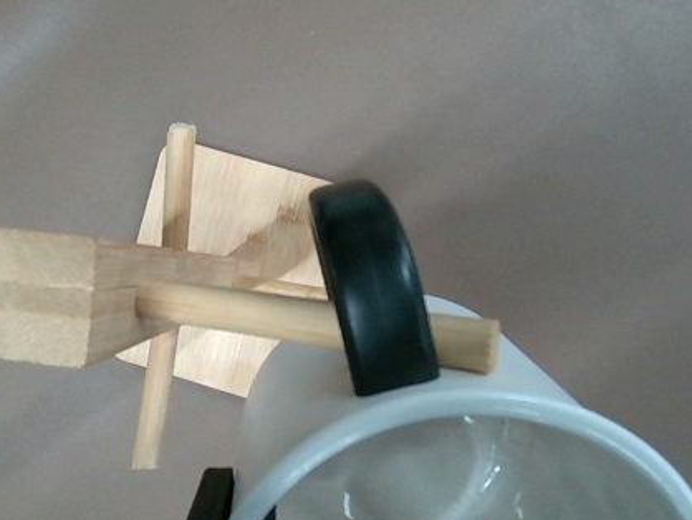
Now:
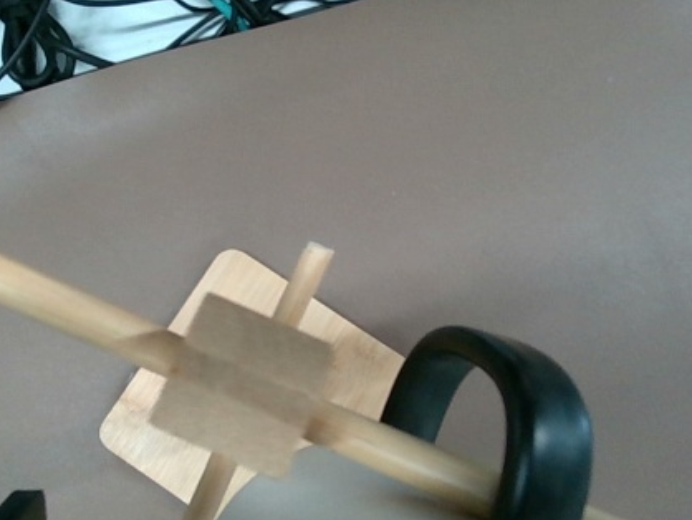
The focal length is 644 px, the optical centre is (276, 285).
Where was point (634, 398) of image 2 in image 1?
[605, 159]
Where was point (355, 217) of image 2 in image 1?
[281, 70]
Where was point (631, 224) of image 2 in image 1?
out of view
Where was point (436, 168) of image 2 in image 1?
out of view
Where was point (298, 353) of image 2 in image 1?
moved
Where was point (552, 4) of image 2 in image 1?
out of view
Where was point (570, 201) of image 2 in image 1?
out of view
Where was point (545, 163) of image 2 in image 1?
out of view
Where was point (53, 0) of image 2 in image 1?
out of view
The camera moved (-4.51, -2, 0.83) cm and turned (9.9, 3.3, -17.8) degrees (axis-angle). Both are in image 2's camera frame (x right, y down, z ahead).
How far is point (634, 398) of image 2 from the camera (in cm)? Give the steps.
Match in image 1: (605, 159)
Lens distortion: small
Without the rotation = (605, 159) rotated by (-9.9, -3.3, 17.8) degrees = (563, 369)
Parallax in x = 563 − 634 = -71 px
Pixels from centre = 563 − 276 = 287 px
Depth = (focal length × move right − pixels from centre × move ahead) ÷ parallax = (644 × (-4.51) − 287 × 0.83) ÷ (-71) = (-2904.44 − 238.21) ÷ (-71) = -3142.65 ÷ (-71) = 44.3 cm
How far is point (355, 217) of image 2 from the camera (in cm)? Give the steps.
Match in image 1: (281, 70)
Lens distortion: small
Without the rotation = (281, 70) rotated by (-9.9, -3.3, 17.8) degrees = (291, 192)
Parallax in x = 291 − 355 = -64 px
Pixels from centre = 291 − 276 = 15 px
Depth = (focal length × move right − pixels from centre × move ahead) ÷ parallax = (644 × (-4.51) − 15 × 0.83) ÷ (-64) = (-2904.44 − 12.45) ÷ (-64) = -2916.89 ÷ (-64) = 45.6 cm
